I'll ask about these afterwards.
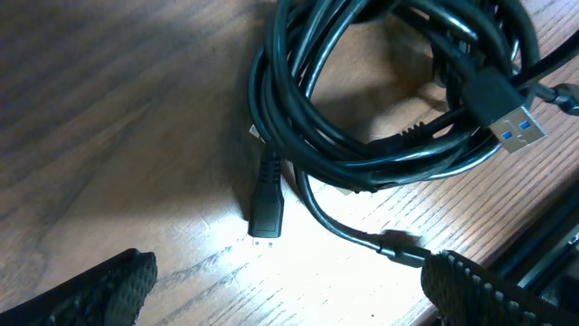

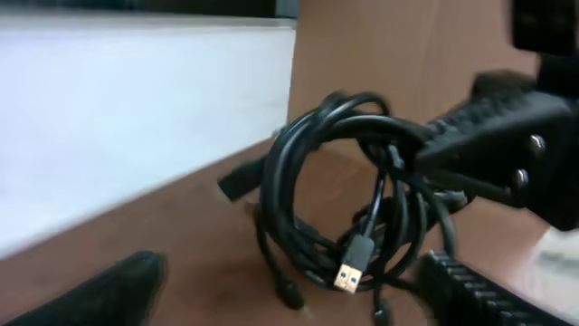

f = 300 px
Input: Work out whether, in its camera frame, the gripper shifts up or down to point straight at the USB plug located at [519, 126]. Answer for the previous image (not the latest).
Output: It's up.
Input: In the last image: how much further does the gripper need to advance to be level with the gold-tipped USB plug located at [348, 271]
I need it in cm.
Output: Estimated 4.2cm.
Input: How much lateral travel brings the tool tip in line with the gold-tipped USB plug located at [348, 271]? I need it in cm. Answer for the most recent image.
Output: Should be 3.1cm right.
